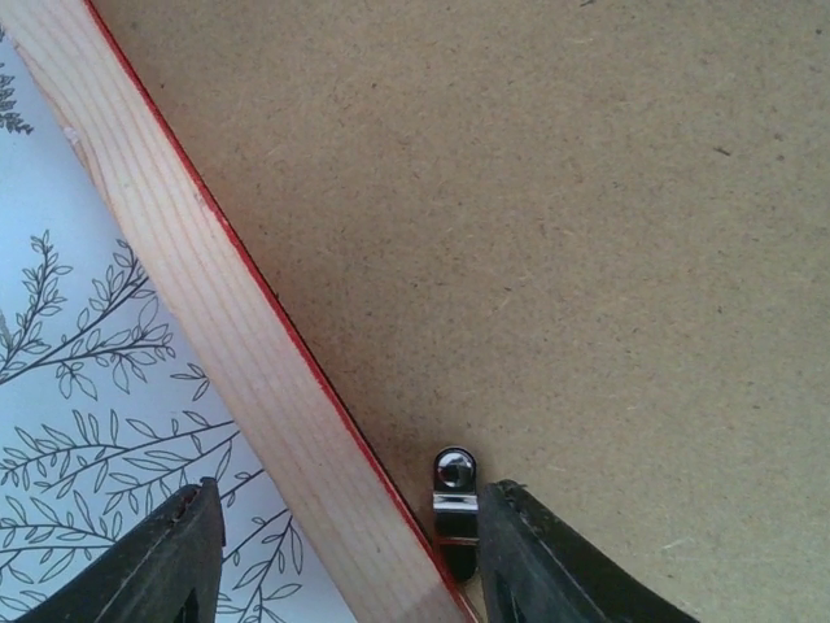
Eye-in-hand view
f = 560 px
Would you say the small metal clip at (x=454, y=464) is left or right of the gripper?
right
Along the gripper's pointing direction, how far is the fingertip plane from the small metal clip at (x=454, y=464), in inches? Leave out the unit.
0.3
